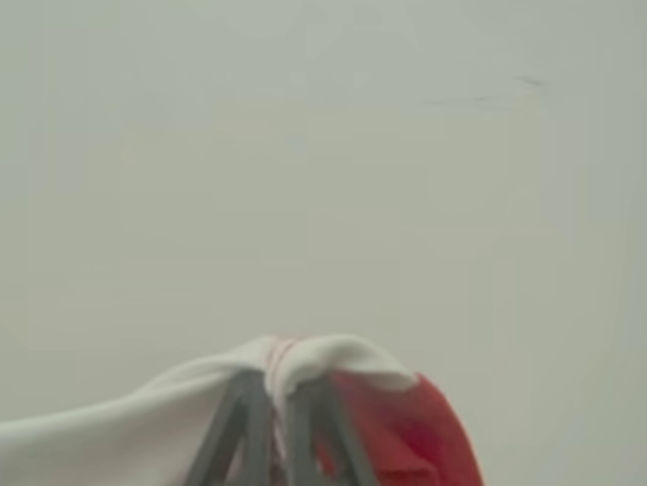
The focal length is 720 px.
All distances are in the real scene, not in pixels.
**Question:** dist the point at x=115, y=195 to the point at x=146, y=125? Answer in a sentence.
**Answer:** The straight-line distance between the point at x=115, y=195 and the point at x=146, y=125 is 6.4 cm.

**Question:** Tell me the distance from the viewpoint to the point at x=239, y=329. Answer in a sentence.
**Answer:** The camera depth at the point at x=239, y=329 is 59.7 cm.

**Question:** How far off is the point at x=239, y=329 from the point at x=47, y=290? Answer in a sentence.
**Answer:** The vector from the point at x=47, y=290 to the point at x=239, y=329 has a length of 18.1 cm.

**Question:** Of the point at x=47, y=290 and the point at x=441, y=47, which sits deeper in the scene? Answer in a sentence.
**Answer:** Checking the point at x=47, y=290 against the point at x=441, y=47, the farther from the camera turns out to be the point at x=47, y=290.

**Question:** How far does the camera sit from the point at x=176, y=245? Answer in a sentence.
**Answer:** The point at x=176, y=245 has a depth from the camera of 61.7 cm.

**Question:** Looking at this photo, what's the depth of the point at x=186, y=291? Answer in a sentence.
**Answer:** The z-distance from the camera to the point at x=186, y=291 is 61.2 cm.

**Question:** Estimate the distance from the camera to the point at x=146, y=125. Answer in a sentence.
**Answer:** In this image, the depth of the point at x=146, y=125 is roughly 60.8 cm.

